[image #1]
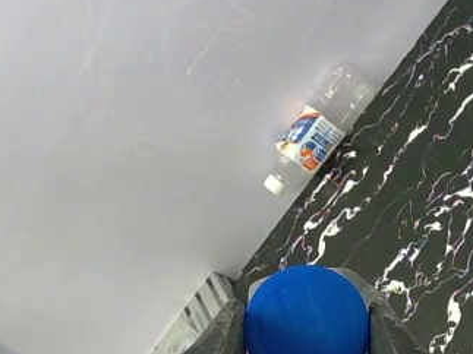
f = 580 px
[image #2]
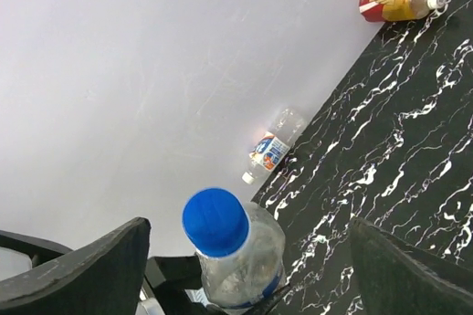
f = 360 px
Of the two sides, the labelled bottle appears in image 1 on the right.
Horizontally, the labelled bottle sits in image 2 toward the right.
